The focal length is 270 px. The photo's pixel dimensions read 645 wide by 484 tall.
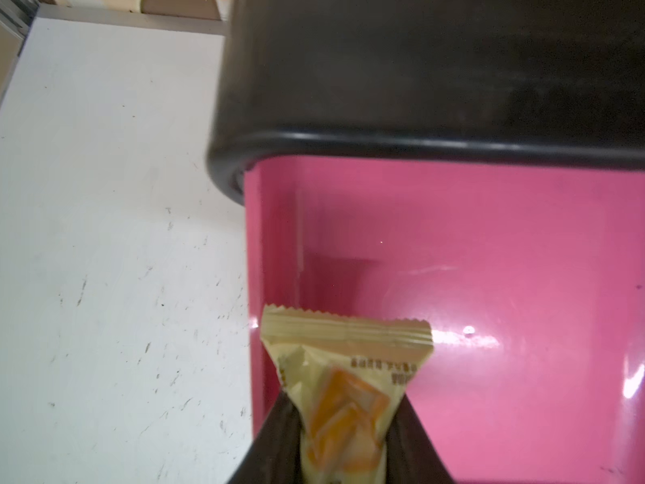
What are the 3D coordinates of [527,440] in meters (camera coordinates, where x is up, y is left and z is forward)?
(-0.085, -0.094, 0.117)

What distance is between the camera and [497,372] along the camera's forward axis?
114 mm

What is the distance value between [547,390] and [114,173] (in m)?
0.363

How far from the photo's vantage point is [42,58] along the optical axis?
0.309 metres

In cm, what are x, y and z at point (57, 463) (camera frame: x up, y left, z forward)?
(-16.3, 20.7, 23.0)

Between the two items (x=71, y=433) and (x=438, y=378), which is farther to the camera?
(x=71, y=433)

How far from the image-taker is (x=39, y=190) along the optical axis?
278 mm

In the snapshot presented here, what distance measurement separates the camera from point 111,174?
27.5 cm

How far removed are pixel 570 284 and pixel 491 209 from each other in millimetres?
46

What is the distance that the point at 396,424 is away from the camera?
7.0 cm

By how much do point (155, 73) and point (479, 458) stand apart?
1.302 feet

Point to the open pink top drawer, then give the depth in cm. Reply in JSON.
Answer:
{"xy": [522, 272], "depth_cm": 10.6}

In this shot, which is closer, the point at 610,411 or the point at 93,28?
the point at 610,411

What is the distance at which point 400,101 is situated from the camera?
6.8 centimetres

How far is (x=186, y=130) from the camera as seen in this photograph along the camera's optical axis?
0.279 meters

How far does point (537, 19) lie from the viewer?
68 millimetres

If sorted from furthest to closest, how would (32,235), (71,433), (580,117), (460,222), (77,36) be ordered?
(77,36), (32,235), (71,433), (460,222), (580,117)

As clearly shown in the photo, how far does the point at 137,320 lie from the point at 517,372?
0.279 meters
